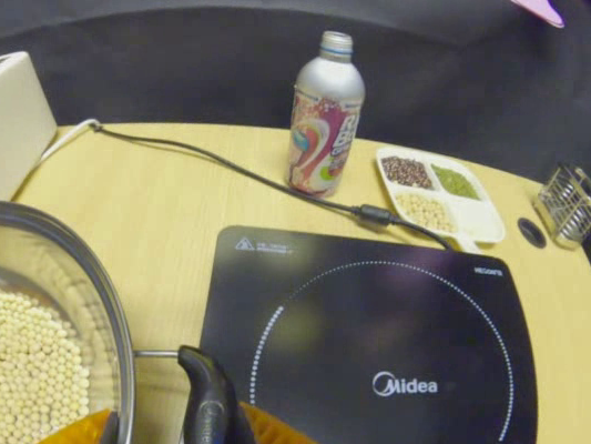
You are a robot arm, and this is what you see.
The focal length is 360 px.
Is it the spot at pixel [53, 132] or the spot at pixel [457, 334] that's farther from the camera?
spot at pixel [53, 132]
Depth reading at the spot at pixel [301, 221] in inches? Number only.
14.6
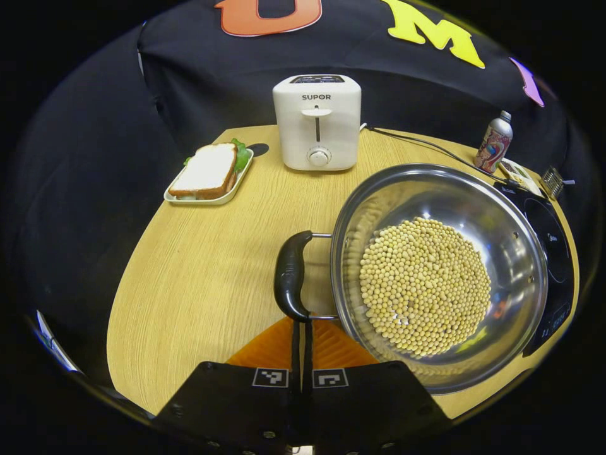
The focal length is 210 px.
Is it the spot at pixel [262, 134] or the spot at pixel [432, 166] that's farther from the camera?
spot at pixel [262, 134]
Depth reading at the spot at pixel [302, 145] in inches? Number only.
10.8
